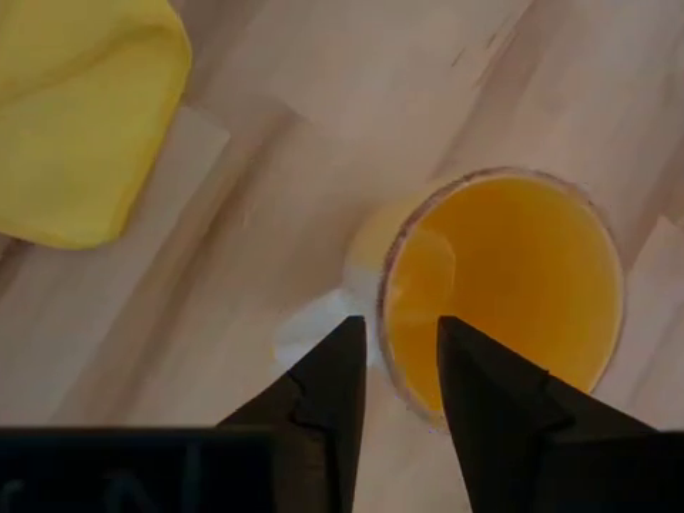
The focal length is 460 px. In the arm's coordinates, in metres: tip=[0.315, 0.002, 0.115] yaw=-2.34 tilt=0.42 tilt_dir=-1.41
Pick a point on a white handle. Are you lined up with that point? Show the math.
White handle: at (321, 315)
Going straight down, the gripper lands at: (320, 297)
Error right in the picture ≈ 0.000 m
Error up in the picture ≈ -0.008 m
Picture right, in the arm's axes = (cos(yaw), sin(yaw)) = (cos(-2.34), sin(-2.34)) = (-0.696, -0.718)
Picture up, in the arm's axes = (-sin(yaw), cos(yaw)) = (0.718, -0.696)
Move = error right * picture right + error up * picture up = 0.000 * (-0.696, -0.718) + (-0.008) * (0.718, -0.696) = (-0.006, 0.006) m
Target = tip + move = (0.315, 0.002) + (-0.006, 0.006) = (0.309, 0.008) m
Distance to move = sqrt((-0.006)^2 + 0.006^2) = 0.008 m
Lined up (within 0.02 m)? 0.008 < 0.02, so yes
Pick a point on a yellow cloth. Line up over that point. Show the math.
Yellow cloth: at (44, 79)
Going straight down, the gripper lands at: (320, 297)
Error right in the picture ≈ -0.114 m
Error up in the picture ≈ 0.092 m
Picture right, in the arm's axes = (cos(yaw), sin(yaw)) = (cos(-2.34), sin(-2.34)) = (-0.696, -0.718)
Picture up, in the arm's axes = (-sin(yaw), cos(yaw)) = (0.718, -0.696)
Move = error right * picture right + error up * picture up = -0.114 * (-0.696, -0.718) + 0.092 * (0.718, -0.696) = (0.145, 0.018) m
Target = tip + move = (0.315, 0.002) + (0.145, 0.018) = (0.460, 0.020) m
Distance to move = sqrt(0.145^2 + 0.018^2) = 0.146 m
Lined up before moving (within 0.02 m)? 0.146 >= 0.02, so no
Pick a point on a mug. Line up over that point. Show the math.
Mug: at (489, 250)
Going straight down, the gripper lands at: (320, 297)
Error right in the picture ≈ 0.064 m
Error up in the picture ≈ 0.023 m
Picture right, in the arm's axes = (cos(yaw), sin(yaw)) = (cos(-2.34), sin(-2.34)) = (-0.696, -0.718)
Picture up, in the arm's axes = (-sin(yaw), cos(yaw)) = (0.718, -0.696)
Move = error right * picture right + error up * picture up = 0.064 * (-0.696, -0.718) + 0.023 * (0.718, -0.696) = (-0.028, -0.062) m
Target = tip + move = (0.315, 0.002) + (-0.028, -0.062) = (0.287, -0.060) m
Distance to move = sqrt((-0.028)^2 + (-0.062)^2) = 0.068 m
Lined up before moving (within 0.02 m)? 0.068 >= 0.02, so no
